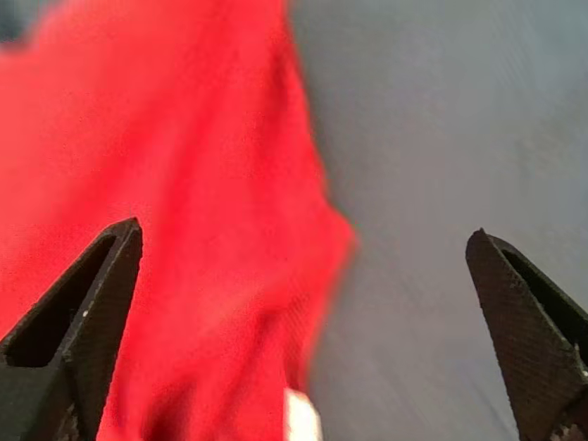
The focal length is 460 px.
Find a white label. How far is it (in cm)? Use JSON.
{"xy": [303, 436], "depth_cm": 23.0}
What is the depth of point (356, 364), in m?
0.236
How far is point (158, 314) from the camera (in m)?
0.237
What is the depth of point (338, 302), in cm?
24.0
